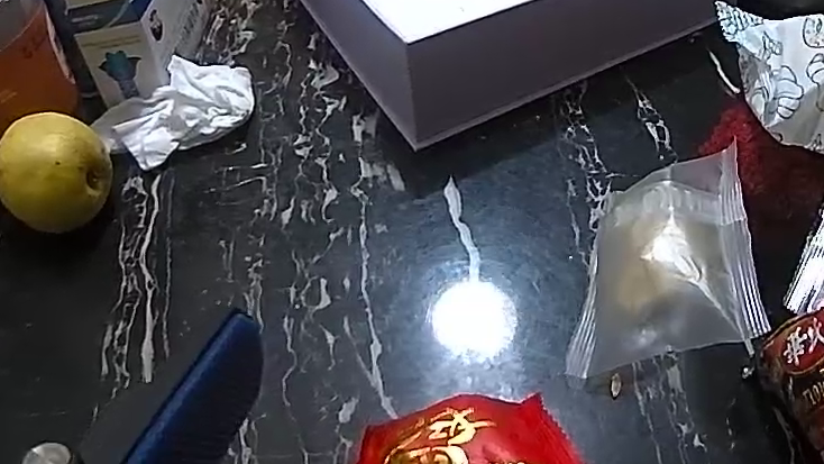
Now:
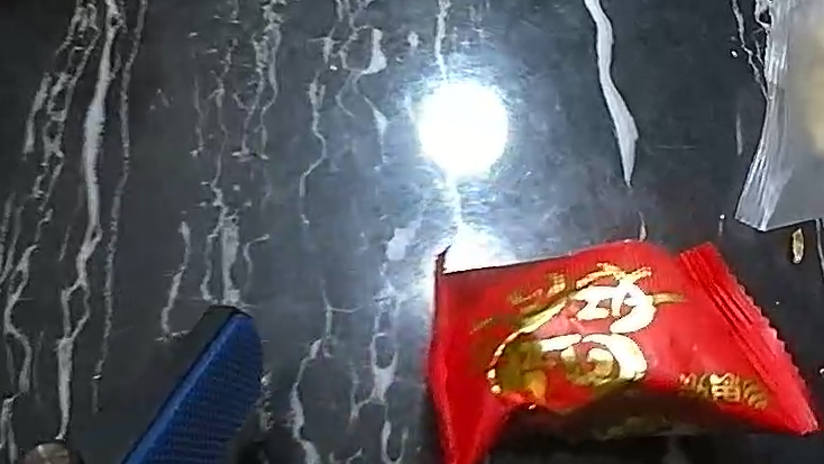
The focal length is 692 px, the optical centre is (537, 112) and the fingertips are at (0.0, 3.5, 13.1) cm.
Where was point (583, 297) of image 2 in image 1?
[433, 427]
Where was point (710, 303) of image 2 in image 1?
[516, 426]
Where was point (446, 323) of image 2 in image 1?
[367, 452]
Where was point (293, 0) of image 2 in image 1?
[267, 263]
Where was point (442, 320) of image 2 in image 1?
[365, 451]
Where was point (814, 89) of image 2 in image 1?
[616, 275]
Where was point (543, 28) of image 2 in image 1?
[432, 264]
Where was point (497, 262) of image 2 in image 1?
[398, 416]
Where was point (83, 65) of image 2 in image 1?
[134, 316]
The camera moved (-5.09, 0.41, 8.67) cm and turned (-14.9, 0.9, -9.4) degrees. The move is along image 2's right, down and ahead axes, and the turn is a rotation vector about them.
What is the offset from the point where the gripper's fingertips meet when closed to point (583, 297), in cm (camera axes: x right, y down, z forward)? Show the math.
In image 1: (433, 427)
Lens distortion: too large to triangulate
Depth: about 11.1 cm
Right of the camera = (x - centre x) * depth / focal length = (583 - 537) * 11.1 / 692 = 0.7 cm
Down from the camera = (y - centre y) * depth / focal length = (297 - 112) * 11.1 / 692 = 3.0 cm
From the fingertips = (right, down, depth) - fingertips = (0.7, 3.0, 11.1) - (0.0, 3.5, 13.1) = (0.7, -0.5, -2.0) cm
Would closing now pinch that exact spot? yes
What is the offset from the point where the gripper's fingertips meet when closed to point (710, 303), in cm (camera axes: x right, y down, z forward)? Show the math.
In image 1: (516, 426)
Lens distortion: large, but it mostly cancels out here
With the camera's turn undone = (516, 426) rotated by (14.9, -0.9, 9.4) degrees = (474, 221)
Shift in x = 474 - 710 = -236 px
Pixels from centre = 474 - 537 = -63 px
Depth = (focal length * move right - pixels from centre * move ahead) / shift = (692 * (-5.09) - (-63) * 8.67) / (-236) = (-3522.28 - (-546.21)) / (-236) = -2976.07 / (-236) = 12.6 cm
Right of the camera: about 3.3 cm
Down from the camera: about 3.7 cm
From the fingertips = (right, down, depth) - fingertips = (3.3, 3.7, 12.6) - (0.0, 3.5, 13.1) = (3.3, 0.2, -0.5) cm
Would closing now pinch that exact spot? maybe
